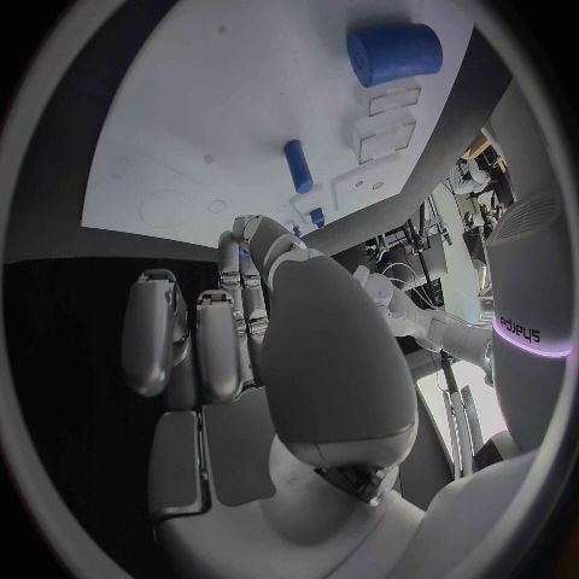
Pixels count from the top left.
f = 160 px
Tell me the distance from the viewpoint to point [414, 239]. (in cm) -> 71.9 cm
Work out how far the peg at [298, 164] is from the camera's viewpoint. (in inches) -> 4.7 in
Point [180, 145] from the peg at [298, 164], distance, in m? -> 0.092 m
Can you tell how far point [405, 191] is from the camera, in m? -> 0.308 m
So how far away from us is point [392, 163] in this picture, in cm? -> 18.2 cm
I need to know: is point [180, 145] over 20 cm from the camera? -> no
